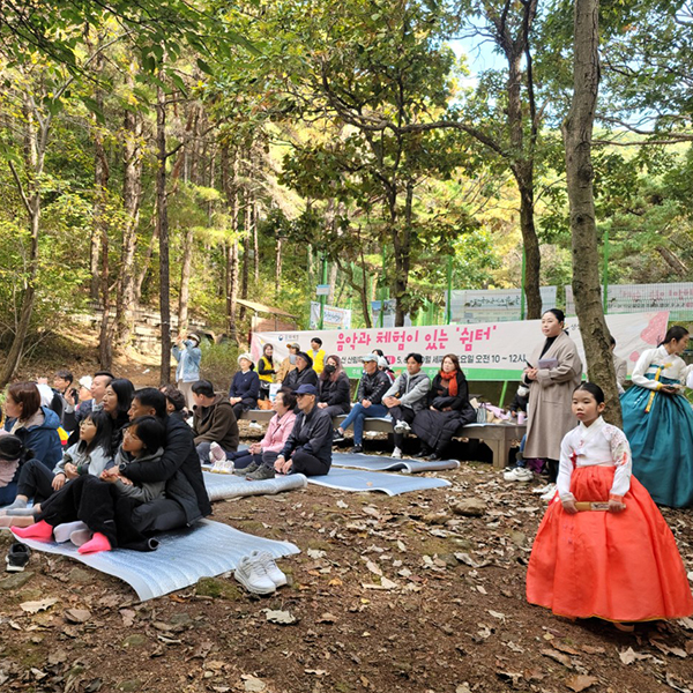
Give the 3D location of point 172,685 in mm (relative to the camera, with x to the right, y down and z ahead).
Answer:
(-791, 1542, 2842)

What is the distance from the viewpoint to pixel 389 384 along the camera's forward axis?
10000mm

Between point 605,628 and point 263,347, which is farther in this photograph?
point 263,347

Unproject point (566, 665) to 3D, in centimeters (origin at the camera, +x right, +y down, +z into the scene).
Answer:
(120, 175, 342)

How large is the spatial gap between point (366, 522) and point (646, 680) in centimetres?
248

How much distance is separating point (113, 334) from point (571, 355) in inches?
664

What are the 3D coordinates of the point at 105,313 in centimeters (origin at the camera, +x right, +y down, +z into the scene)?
(-688, -94, 1784)

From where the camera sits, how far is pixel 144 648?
10.2ft

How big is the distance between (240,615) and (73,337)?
734 inches

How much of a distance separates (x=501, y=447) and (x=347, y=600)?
15.5 ft

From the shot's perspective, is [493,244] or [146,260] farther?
[493,244]

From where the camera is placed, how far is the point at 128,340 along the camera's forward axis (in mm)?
21250

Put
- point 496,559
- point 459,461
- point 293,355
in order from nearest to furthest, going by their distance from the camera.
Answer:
point 496,559 → point 459,461 → point 293,355

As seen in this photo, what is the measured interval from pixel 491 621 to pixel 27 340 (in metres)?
17.0

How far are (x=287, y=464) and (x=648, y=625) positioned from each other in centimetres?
401

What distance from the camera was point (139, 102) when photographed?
6.01 meters

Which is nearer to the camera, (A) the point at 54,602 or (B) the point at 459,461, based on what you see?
(A) the point at 54,602

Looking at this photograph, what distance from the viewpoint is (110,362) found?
18.5 m

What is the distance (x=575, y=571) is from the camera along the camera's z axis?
3.74 metres

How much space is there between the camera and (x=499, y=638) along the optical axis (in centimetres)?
364

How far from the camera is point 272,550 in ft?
14.4

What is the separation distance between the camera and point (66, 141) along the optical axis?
14.8 metres

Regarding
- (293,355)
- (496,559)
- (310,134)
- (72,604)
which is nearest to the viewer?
(72,604)
